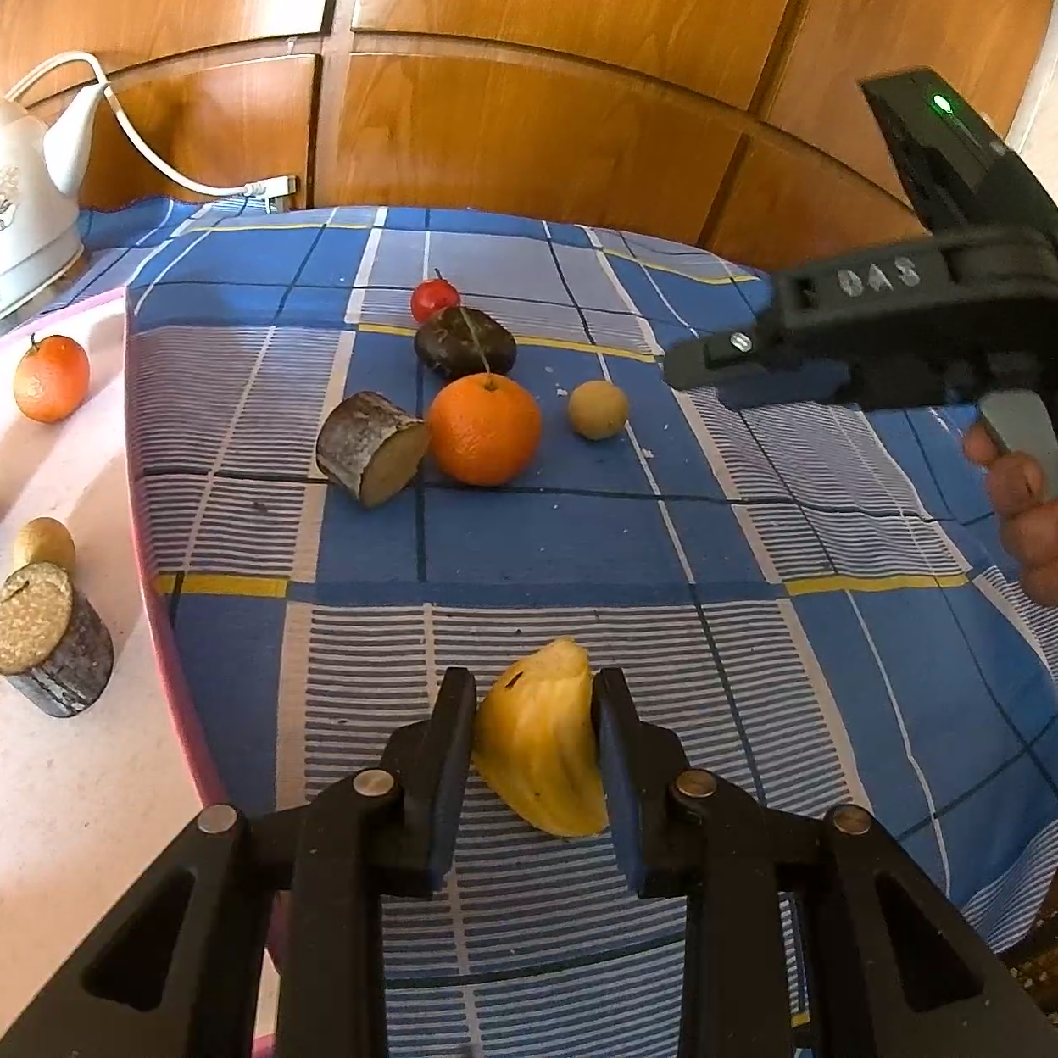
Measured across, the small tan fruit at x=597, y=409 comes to 2.7 centimeters.
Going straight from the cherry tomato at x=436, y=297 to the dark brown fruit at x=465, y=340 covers 4.9 centimeters.
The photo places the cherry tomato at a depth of 23.8 centimeters.
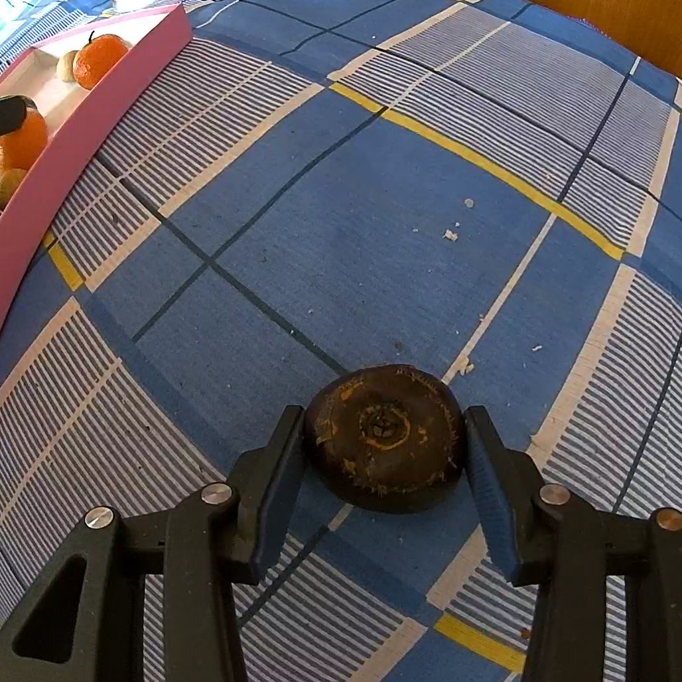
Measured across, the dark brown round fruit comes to 4.2 centimeters.
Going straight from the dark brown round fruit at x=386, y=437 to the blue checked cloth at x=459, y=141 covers 13.6 centimeters.
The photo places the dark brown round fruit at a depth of 10.5 centimeters.
